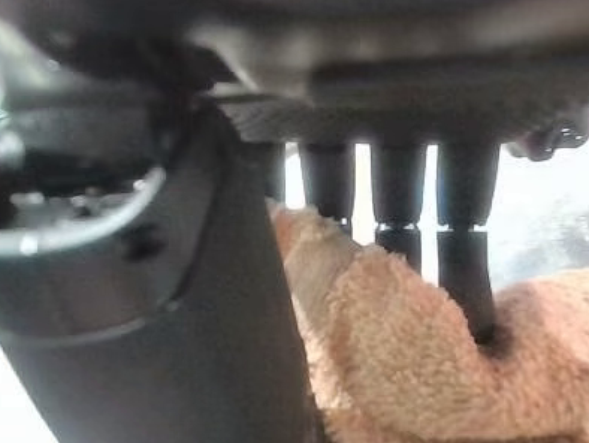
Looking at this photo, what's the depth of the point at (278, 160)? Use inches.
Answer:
4.4
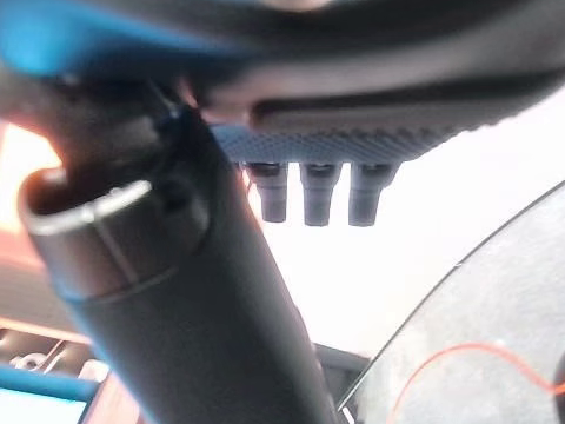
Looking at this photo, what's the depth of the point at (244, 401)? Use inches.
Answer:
2.5
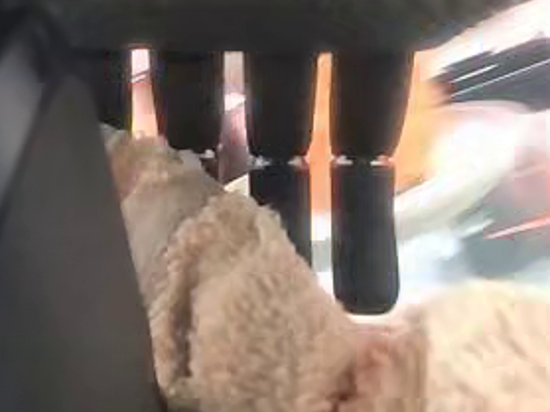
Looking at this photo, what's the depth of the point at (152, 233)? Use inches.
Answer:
3.3
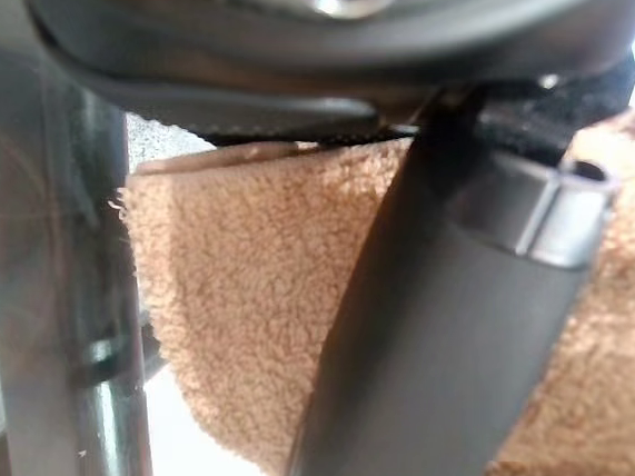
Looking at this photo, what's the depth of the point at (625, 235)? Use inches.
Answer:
2.6
